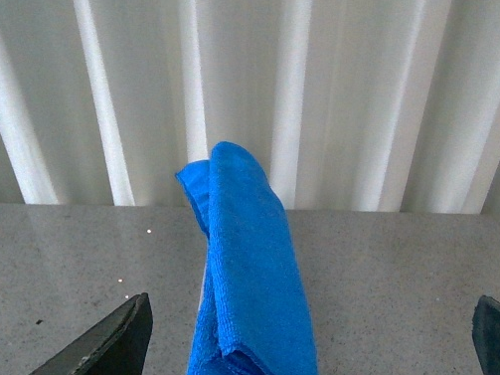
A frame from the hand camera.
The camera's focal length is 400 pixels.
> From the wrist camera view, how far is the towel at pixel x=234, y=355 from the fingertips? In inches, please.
6.0 inches.
